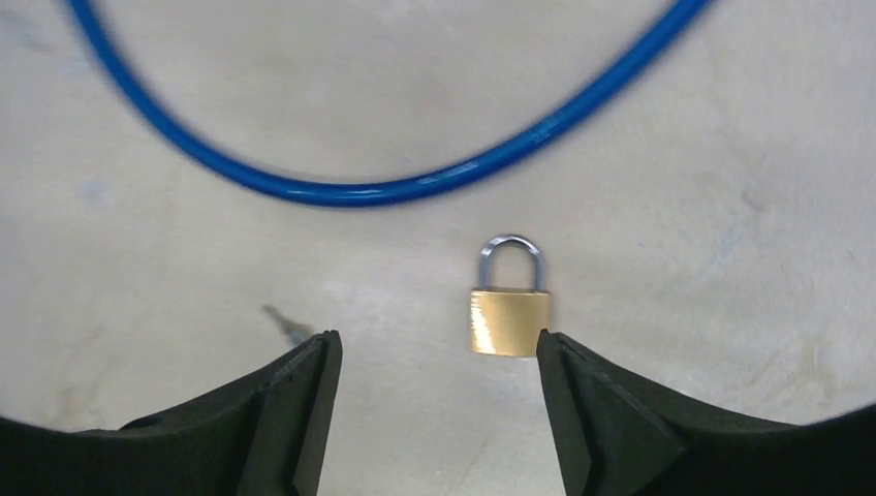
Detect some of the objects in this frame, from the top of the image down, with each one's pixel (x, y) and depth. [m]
- blue hose: [552, 126]; 0.199 m
- brass padlock: [508, 322]; 0.217 m

